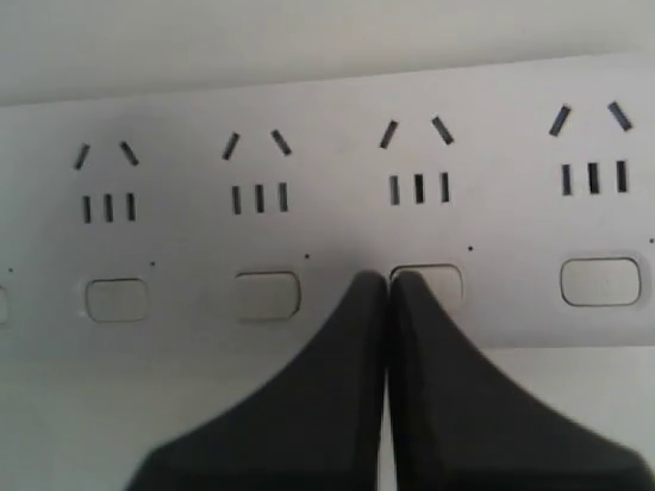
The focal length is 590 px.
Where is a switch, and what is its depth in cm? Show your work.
Position in the image: (591, 281)
Edges: (561, 282), (640, 282)
Span in pixels = 640 - 561 = 79 px
Real span ~ 1.8 cm
Distance = focal length * real span / span in pixels = 590 * 1.8 / 79 = 13.4 cm
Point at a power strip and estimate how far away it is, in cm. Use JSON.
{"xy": [562, 196], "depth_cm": 14.2}
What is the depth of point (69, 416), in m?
0.19
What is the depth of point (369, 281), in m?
0.11
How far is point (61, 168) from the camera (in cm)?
16.3
